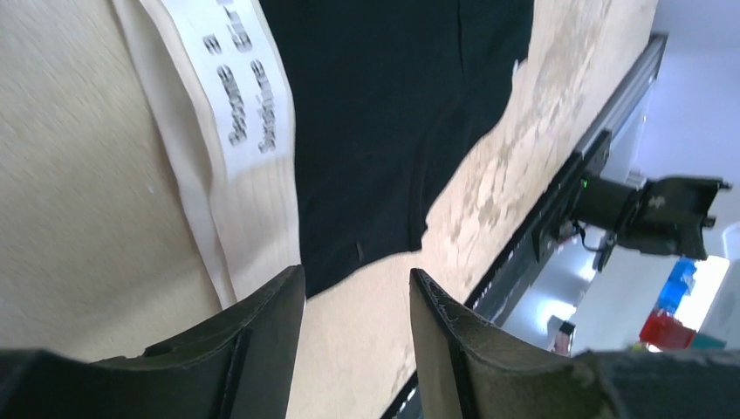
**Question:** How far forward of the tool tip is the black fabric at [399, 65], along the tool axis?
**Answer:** Along the tool axis, the black fabric at [399, 65] sits beyond the tool tip by 9.5 cm.

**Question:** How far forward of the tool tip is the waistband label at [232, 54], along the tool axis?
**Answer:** Along the tool axis, the waistband label at [232, 54] sits beyond the tool tip by 3.5 cm.

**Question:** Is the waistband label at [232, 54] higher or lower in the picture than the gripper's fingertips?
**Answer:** The waistband label at [232, 54] is higher in the picture.

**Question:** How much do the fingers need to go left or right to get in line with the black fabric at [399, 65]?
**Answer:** The TCP must translate sideways to align with the black fabric at [399, 65], by 1.9 cm to the right.

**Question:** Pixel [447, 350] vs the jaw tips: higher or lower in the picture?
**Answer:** Pixel [447, 350] is lower in the picture.

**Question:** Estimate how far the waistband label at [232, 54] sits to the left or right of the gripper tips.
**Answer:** To line the gripper up with the waistband label at [232, 54], it needs to move 3.8 cm to the left.

